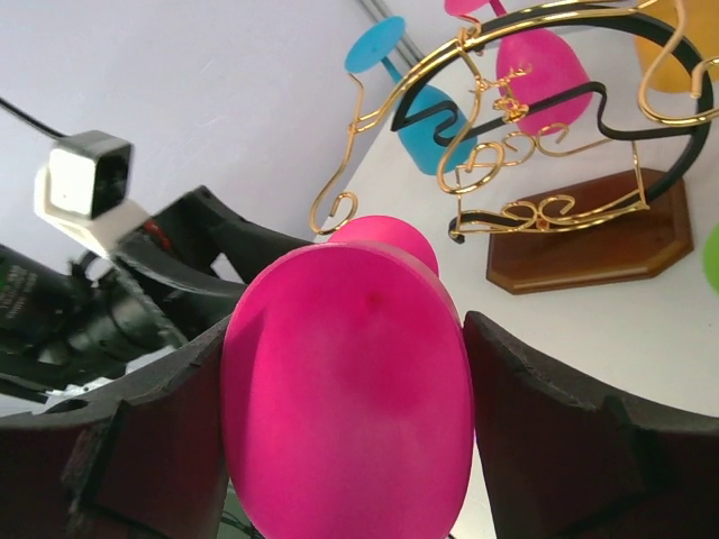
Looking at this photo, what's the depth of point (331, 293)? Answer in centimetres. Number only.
10.7
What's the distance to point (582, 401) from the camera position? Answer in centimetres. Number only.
7.5
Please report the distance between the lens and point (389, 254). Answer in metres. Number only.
0.105
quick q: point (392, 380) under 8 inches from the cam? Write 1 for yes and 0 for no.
1
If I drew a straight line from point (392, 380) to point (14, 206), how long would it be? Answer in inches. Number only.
30.0
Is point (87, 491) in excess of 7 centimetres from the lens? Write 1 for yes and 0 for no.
0
